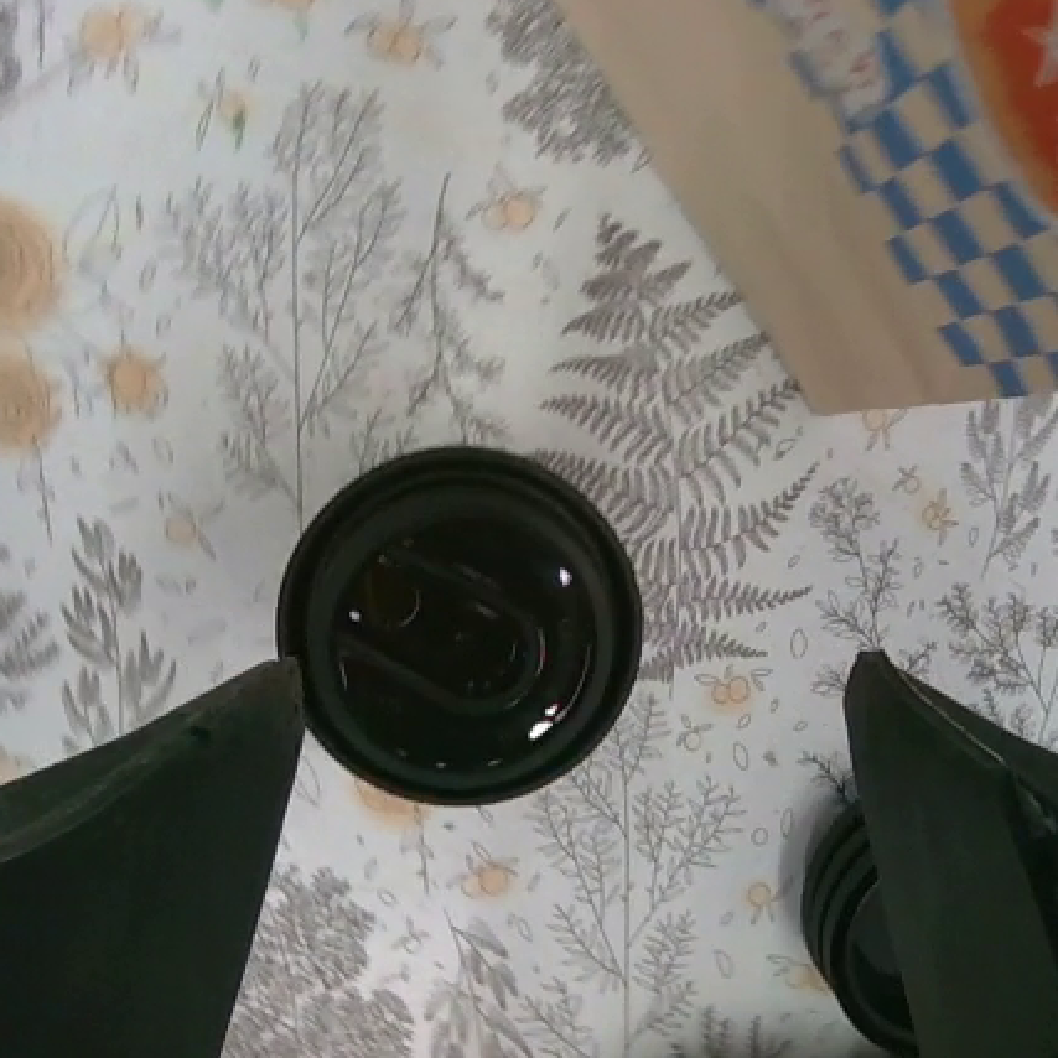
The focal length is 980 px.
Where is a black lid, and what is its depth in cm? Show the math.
Location: (459, 620)
Endpoints: (396, 462), (527, 789)
Apparent size = √((527 - 396)² + (789 - 462)²) = 352 px
Real size ≈ 8.5 cm
Depth = focal length · real size / apparent size = 980 · 8.5 / 352 = 23.7 cm
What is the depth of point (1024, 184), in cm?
17.3
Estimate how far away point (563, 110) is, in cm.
31.3
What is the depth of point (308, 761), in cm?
32.9
